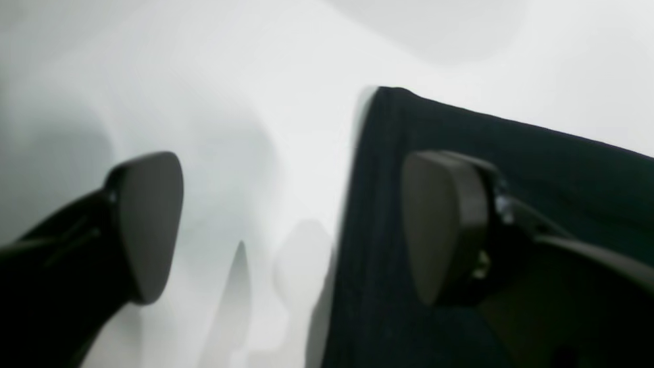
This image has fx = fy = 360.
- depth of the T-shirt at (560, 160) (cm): 20.2
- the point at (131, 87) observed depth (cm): 20.5
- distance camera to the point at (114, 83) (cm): 20.5
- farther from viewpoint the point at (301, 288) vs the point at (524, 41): point at (524, 41)
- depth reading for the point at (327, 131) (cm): 20.3
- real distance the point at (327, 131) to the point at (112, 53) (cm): 14.4
